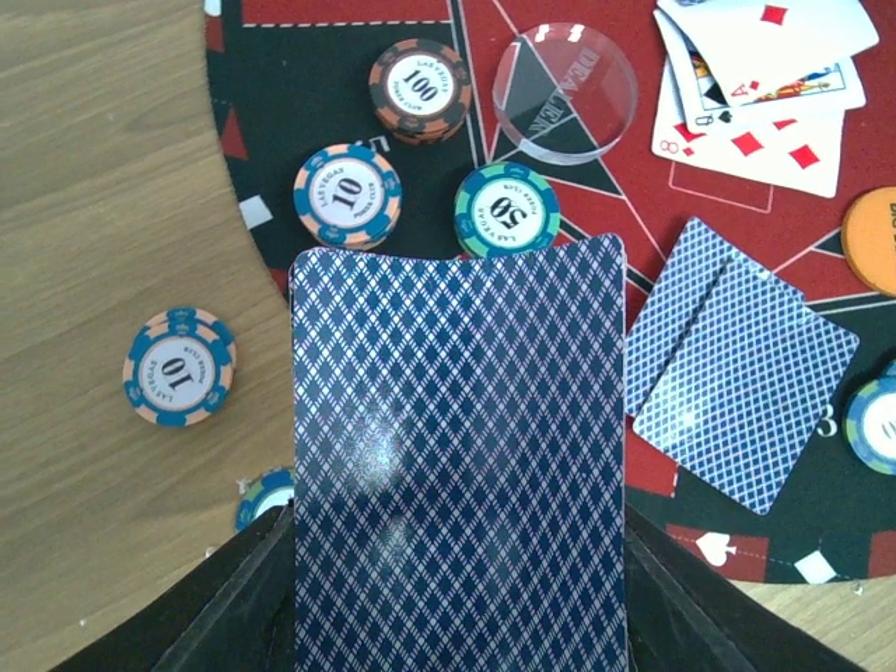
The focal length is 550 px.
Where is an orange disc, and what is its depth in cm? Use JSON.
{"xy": [870, 223], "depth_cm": 23.4}
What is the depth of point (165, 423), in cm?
20.2
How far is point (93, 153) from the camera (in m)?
0.221
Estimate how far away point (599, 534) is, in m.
0.081
